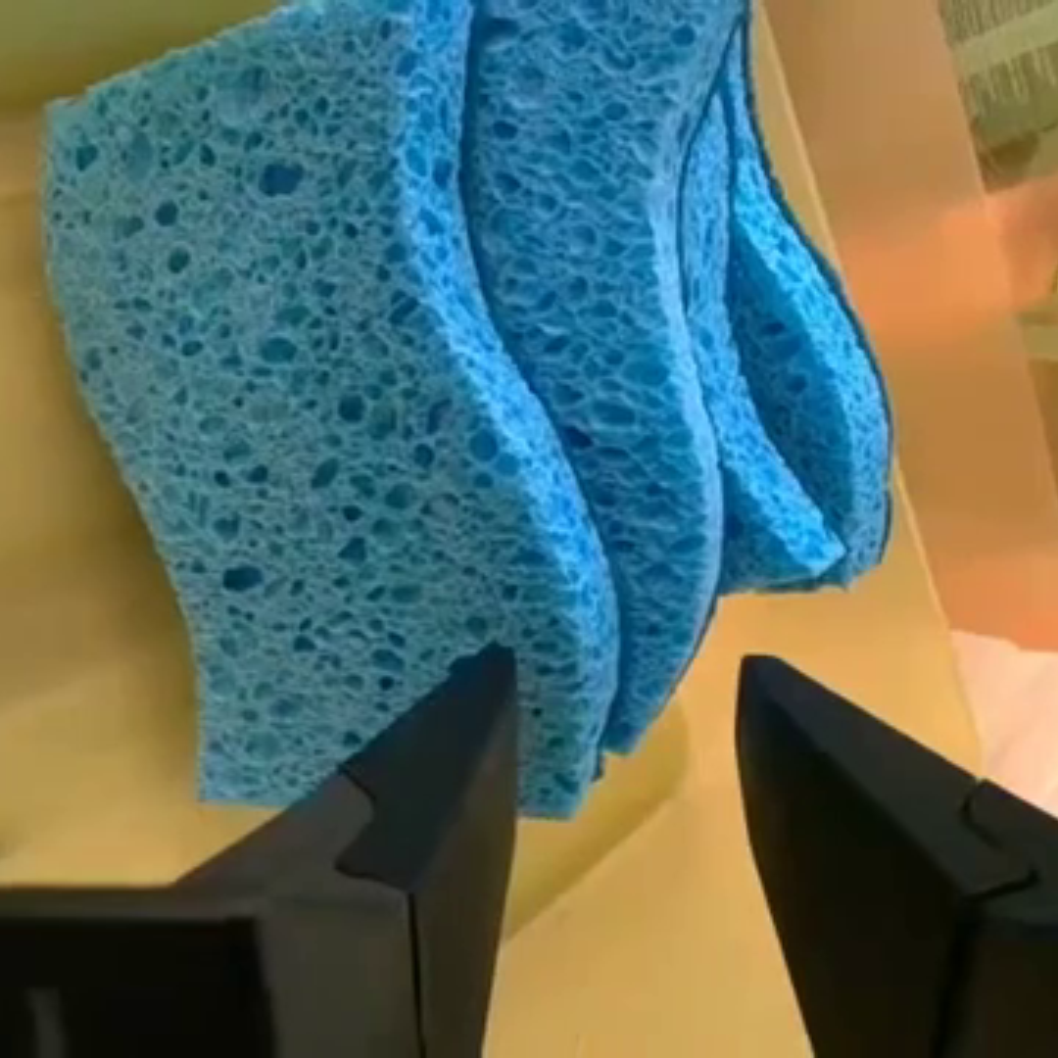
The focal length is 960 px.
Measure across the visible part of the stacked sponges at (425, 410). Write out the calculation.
Real span ≈ 10.9 cm
Opposite edges: (136, 497), (838, 287)
Span in the image = √((838 - 136)² + (497 - 287)²) = 733 px
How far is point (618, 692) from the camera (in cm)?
12.7
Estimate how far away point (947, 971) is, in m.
0.061
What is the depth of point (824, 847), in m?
0.079
